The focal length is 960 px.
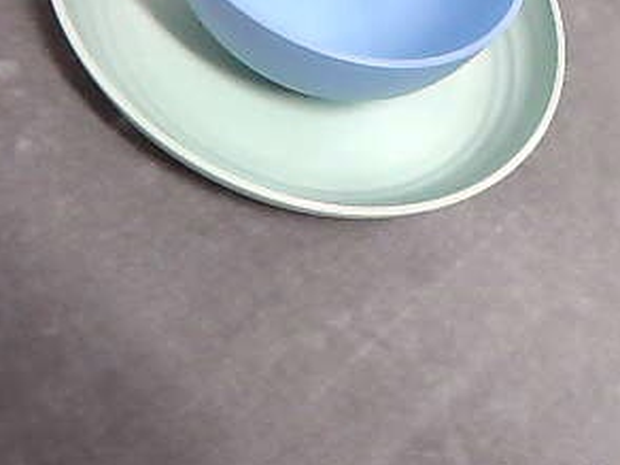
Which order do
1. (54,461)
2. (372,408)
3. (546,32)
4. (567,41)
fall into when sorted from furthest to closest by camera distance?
(567,41)
(546,32)
(372,408)
(54,461)

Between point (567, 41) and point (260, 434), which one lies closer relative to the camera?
point (260, 434)

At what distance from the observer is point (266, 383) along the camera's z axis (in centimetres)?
32.1

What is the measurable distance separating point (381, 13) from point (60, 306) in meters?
0.175

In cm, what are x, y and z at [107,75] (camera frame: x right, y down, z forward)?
(-6.6, -5.2, 33.3)

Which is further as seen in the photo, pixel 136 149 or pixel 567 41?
pixel 567 41

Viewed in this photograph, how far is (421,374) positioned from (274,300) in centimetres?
5.8

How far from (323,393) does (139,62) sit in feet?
0.443

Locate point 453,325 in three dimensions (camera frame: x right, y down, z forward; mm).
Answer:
(52, 34, 349)

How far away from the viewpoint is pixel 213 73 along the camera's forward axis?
36.8 centimetres

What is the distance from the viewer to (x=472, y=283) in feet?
1.182

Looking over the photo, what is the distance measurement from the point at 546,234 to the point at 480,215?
29 mm

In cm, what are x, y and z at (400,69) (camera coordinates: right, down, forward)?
(3.0, -5.5, 32.6)

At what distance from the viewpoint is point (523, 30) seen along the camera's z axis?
1.341ft

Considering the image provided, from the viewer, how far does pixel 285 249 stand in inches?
13.63

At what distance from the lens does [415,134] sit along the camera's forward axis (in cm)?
38.1

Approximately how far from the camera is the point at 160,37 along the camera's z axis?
367 mm

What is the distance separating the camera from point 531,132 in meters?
0.373

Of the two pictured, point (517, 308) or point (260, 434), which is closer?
point (260, 434)

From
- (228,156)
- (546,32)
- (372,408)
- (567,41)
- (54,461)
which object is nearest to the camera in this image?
(54,461)

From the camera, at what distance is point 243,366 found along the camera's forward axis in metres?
0.322

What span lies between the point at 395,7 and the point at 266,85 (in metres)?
0.068

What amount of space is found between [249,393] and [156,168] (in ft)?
0.286
